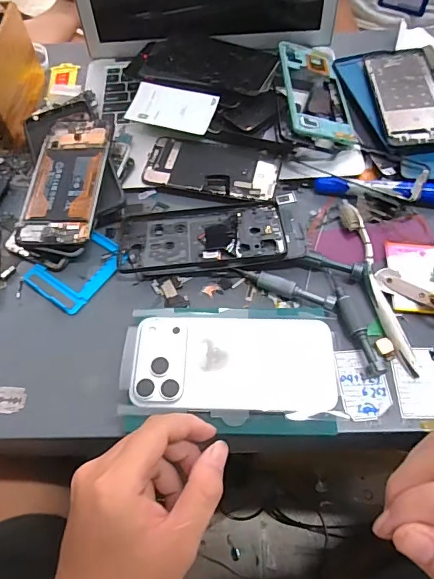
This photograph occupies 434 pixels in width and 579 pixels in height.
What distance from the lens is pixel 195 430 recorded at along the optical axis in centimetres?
30.7

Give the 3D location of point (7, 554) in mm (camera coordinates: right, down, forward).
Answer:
(-257, 324, 526)

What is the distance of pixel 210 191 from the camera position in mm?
451

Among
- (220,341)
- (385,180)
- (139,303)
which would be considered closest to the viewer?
(220,341)

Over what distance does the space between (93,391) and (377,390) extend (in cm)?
24.0

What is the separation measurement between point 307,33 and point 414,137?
0.23m

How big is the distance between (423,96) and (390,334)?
0.983ft

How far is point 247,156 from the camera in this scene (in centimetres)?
47.5

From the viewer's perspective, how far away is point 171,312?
36.7 cm

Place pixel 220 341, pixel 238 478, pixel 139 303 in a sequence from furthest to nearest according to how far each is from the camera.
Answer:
pixel 238 478 > pixel 139 303 > pixel 220 341

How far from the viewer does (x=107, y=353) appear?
386mm

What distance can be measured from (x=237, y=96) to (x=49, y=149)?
21.6 centimetres

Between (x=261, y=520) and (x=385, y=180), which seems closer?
(x=385, y=180)

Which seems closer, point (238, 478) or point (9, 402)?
point (9, 402)

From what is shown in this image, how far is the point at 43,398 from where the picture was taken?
36.5cm

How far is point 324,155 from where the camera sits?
0.48m

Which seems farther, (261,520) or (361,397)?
(261,520)

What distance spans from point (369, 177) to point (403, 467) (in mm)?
331

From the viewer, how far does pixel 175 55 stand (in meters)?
0.51

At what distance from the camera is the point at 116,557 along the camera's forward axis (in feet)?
0.83

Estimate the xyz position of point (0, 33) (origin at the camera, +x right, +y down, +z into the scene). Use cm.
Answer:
(-22.9, -27.1, 44.9)

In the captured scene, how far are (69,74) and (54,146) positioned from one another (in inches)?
7.03

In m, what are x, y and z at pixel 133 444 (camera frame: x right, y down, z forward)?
(-0.054, 0.101, 0.279)
